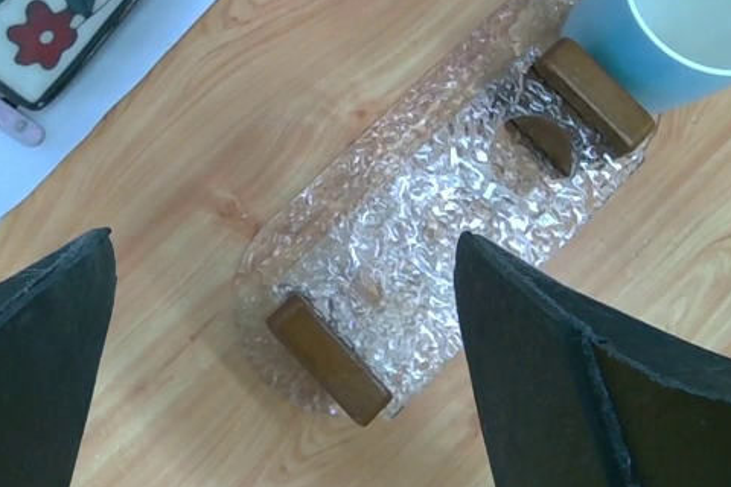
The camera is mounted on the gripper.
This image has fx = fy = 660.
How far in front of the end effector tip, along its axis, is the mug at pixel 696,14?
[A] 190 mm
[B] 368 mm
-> [A] 190 mm
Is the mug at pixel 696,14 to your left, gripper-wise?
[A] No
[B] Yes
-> [A] No
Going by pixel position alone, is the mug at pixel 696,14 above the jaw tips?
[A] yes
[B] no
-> [A] yes
